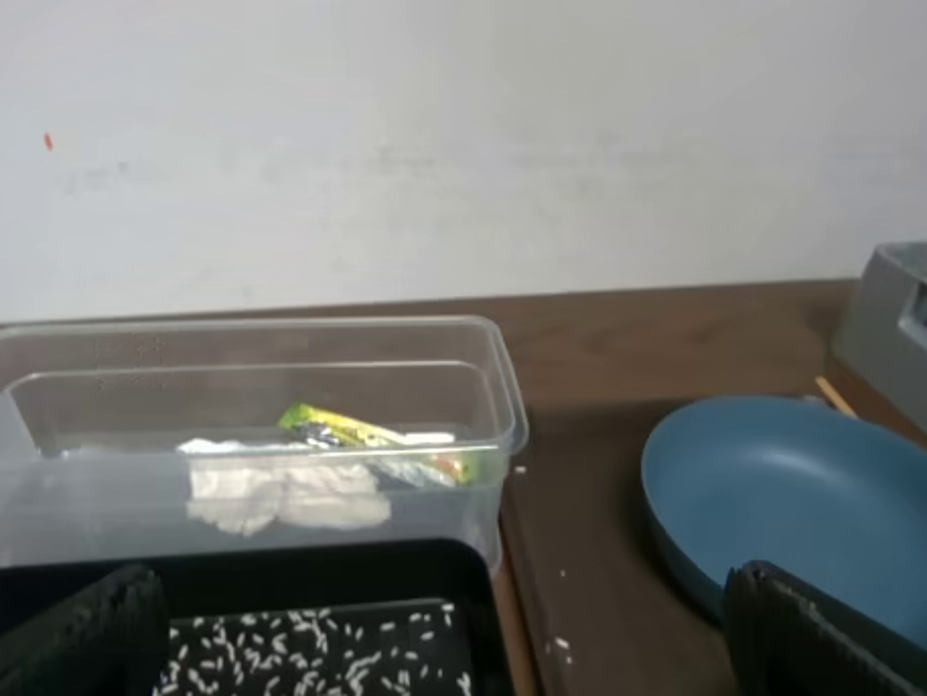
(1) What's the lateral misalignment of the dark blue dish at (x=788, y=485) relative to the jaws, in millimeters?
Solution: right by 234
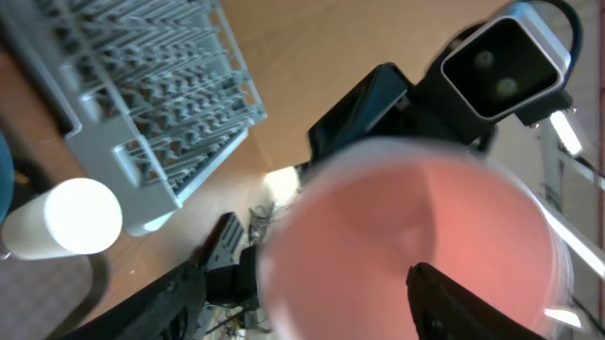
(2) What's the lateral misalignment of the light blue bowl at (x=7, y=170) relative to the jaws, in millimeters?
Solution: left by 277
